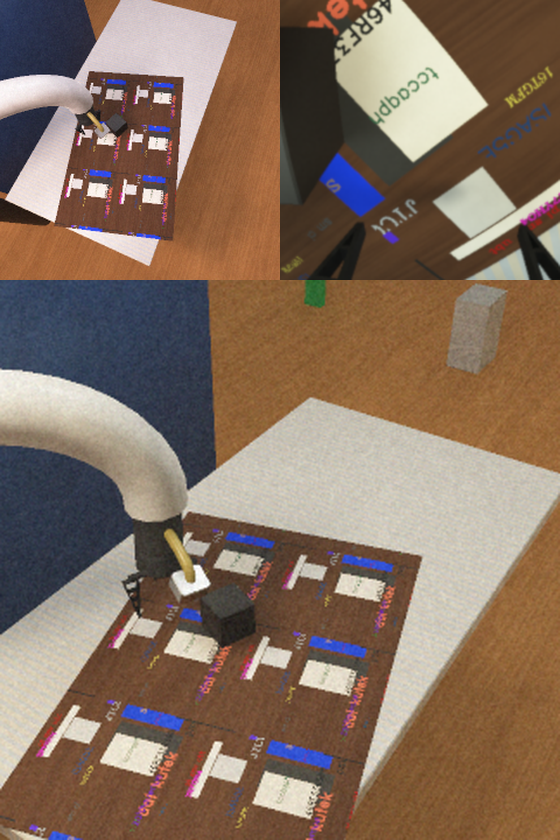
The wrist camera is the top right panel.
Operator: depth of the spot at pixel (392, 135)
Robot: ~12.8 centimeters
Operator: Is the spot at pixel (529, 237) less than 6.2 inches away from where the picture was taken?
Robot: Yes
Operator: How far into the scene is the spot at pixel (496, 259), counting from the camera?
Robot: ~15.8 centimeters
